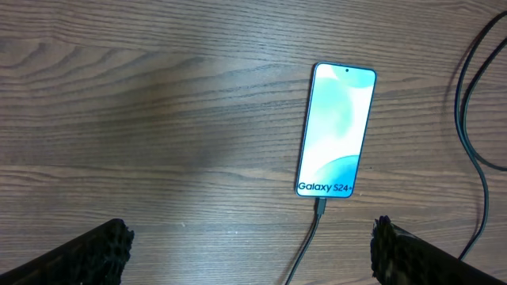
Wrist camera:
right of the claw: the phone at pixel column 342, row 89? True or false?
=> True.
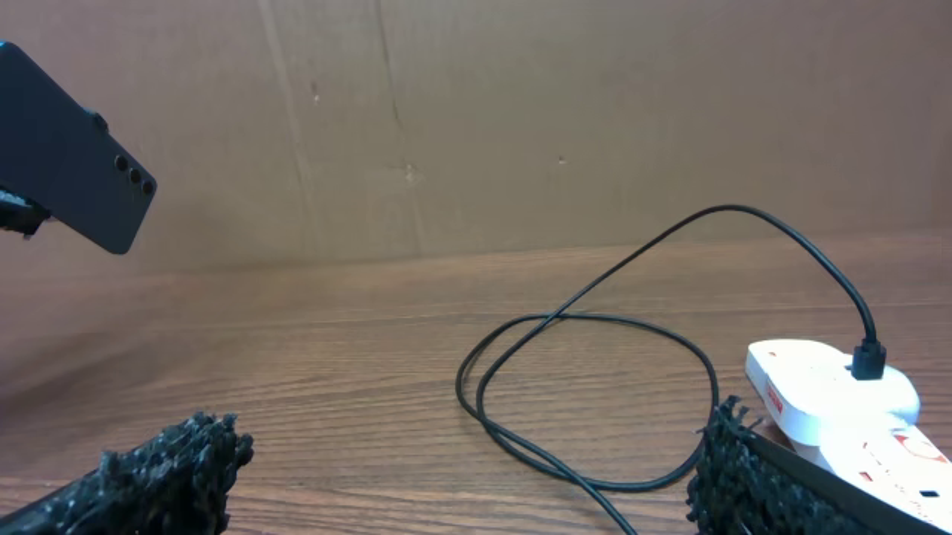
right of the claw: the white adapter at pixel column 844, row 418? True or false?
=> True.
